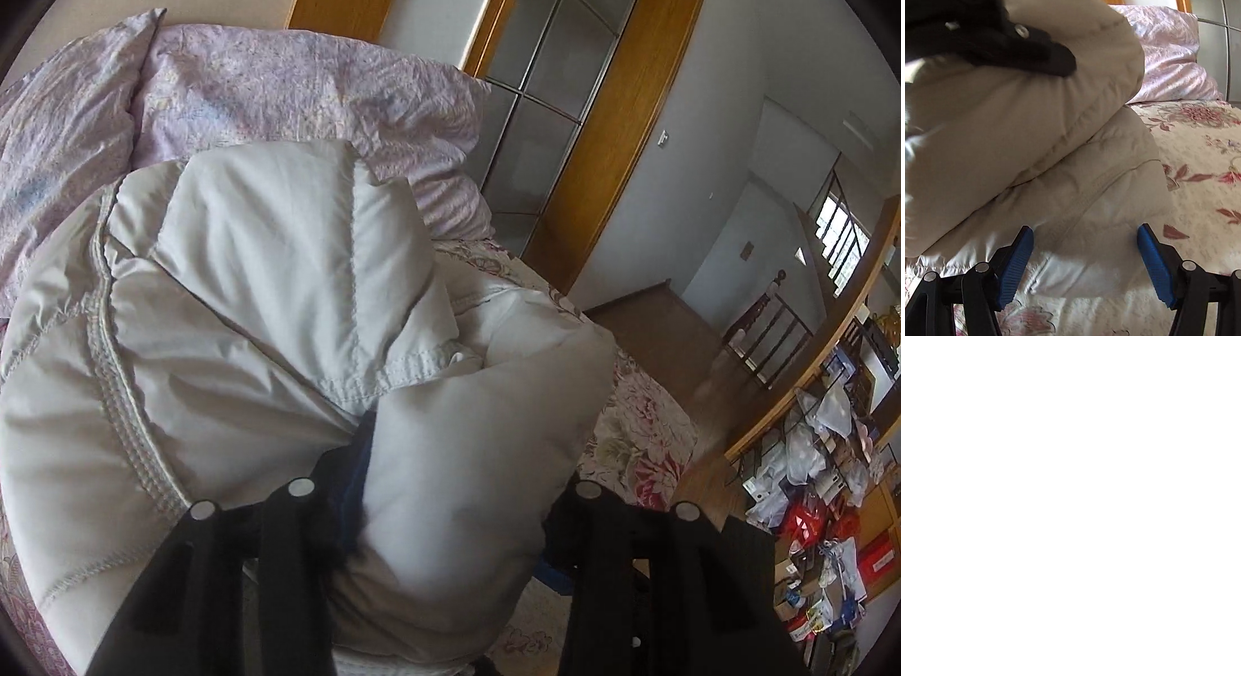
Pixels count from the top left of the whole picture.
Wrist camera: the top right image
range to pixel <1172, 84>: 16.3 inches
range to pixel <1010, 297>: 2.8 inches
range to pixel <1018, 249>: 3.6 inches
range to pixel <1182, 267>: 2.6 inches
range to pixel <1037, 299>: 5.1 inches
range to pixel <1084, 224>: 4.4 inches
